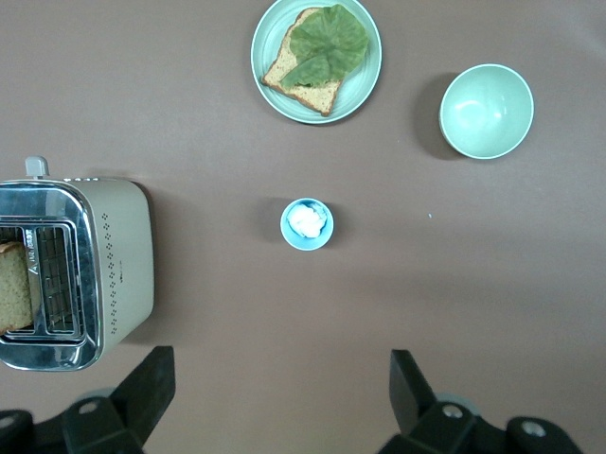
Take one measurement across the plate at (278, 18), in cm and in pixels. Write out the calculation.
Actual size ~ 19.9 cm
Edges: (251, 61), (381, 61)
Size in pixels = 381 - 251 = 130 px
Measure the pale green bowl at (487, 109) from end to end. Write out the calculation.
Actual size ~ 13.5 cm
Edges: (486, 64), (486, 158)
Size in pixels = 158 - 64 = 94 px
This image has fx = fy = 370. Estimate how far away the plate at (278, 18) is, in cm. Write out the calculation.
Distance from the camera = focal length * actual size / size in pixels = 370 * 19.9 / 130 = 56.6 cm
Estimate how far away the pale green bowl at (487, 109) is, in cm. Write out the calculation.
Distance from the camera = focal length * actual size / size in pixels = 370 * 13.5 / 94 = 53.1 cm
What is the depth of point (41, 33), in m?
0.586
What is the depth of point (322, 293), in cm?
63.6
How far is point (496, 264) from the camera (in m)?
0.618
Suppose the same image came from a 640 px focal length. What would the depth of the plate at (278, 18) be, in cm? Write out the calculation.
Distance from the camera = focal length * actual size / size in pixels = 640 * 19.9 / 130 = 98.0 cm
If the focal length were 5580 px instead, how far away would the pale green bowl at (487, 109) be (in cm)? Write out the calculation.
Distance from the camera = focal length * actual size / size in pixels = 5580 * 13.5 / 94 = 801.4 cm
